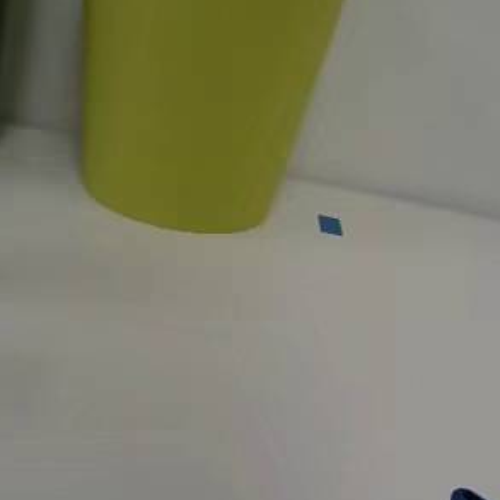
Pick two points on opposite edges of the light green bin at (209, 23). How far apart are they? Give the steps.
True size ≈ 16.6 cm
Edges: (84, 21), (318, 71)
Size in the image = √((318 - 84)² + (71 - 21)²) = 239 px
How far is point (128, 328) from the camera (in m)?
0.375
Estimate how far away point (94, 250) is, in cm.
44.7
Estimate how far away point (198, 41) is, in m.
0.419
